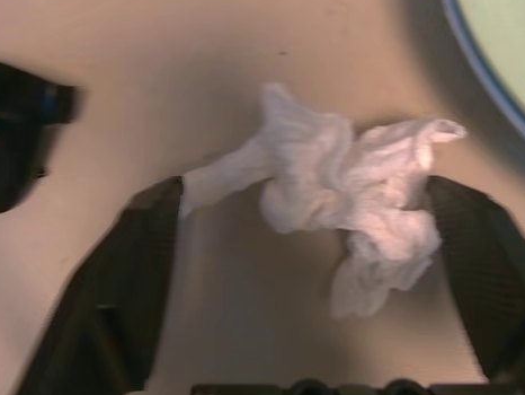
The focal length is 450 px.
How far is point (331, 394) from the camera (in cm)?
6.5
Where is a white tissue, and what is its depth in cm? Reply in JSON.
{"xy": [334, 182], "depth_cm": 12.4}
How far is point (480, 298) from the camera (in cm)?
9.4
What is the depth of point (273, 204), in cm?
12.8
